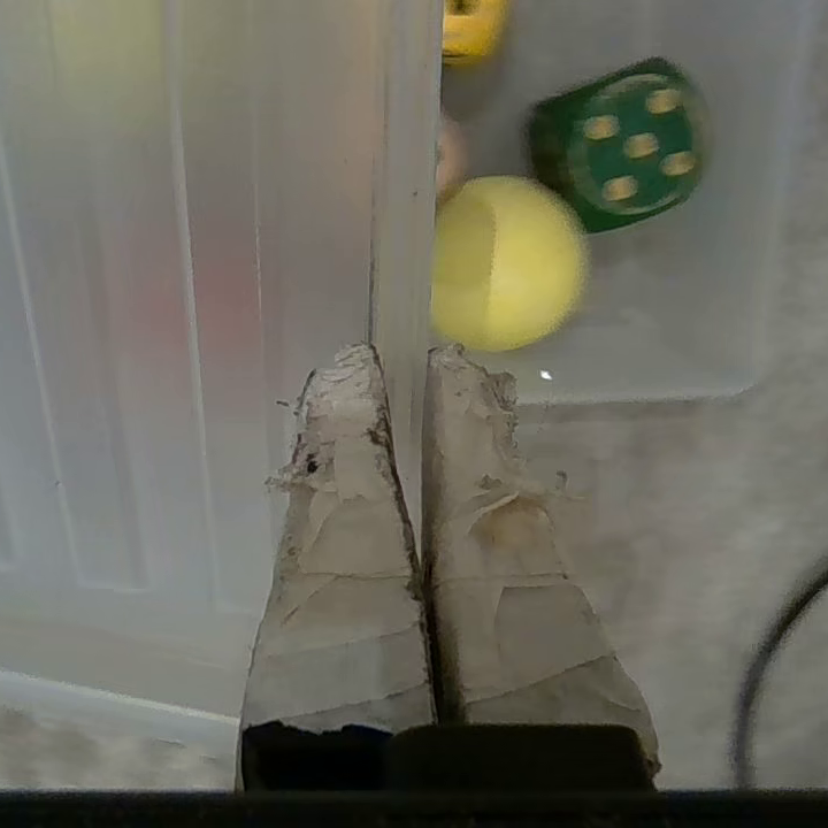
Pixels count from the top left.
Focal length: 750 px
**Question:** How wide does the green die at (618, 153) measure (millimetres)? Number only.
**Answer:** 64

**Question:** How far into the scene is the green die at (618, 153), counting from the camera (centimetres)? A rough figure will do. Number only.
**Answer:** 28

